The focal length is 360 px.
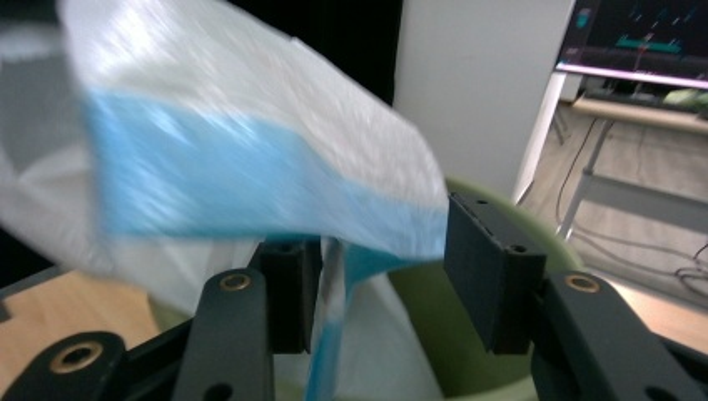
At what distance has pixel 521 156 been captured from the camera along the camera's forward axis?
67.78 inches

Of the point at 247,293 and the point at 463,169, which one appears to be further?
the point at 463,169

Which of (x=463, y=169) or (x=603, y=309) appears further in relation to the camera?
(x=463, y=169)

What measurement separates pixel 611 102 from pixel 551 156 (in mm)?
1902

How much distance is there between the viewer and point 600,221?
2.10 metres

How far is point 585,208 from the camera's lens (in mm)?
2259

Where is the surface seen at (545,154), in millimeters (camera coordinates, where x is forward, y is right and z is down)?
(3197, 1698, -401)

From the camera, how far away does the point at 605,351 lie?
0.173 ft

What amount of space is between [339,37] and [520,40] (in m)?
0.77

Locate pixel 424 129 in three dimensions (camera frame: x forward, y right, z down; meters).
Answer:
(1.926, 0.381, -0.373)

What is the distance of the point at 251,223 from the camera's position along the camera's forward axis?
0.09 meters

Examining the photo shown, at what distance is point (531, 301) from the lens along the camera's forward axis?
7.3 cm

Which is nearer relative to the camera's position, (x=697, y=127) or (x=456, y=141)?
(x=697, y=127)

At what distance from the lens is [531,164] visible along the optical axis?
6.932 feet

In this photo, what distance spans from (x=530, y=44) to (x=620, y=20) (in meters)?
0.33

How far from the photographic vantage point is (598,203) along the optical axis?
1.69m

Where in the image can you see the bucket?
(418, 333)

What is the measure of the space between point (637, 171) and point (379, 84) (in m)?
2.53
